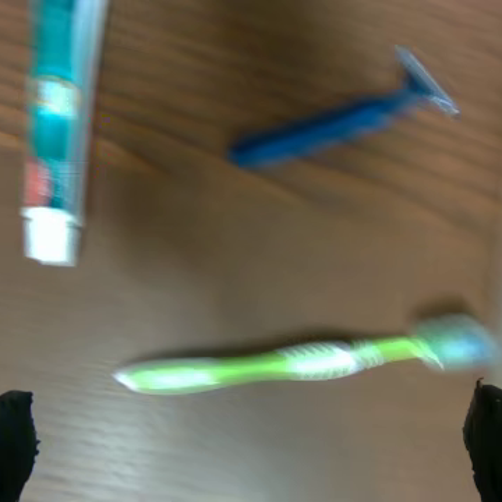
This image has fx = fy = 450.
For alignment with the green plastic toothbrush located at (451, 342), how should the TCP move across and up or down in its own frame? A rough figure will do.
right by 108 millimeters, down by 71 millimeters

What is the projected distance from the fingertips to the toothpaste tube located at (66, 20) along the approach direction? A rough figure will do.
167 millimeters

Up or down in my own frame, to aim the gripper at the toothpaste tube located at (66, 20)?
up

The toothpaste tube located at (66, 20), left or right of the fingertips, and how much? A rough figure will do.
left by 82 millimeters

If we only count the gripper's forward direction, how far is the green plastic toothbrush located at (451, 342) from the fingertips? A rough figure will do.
117 millimeters

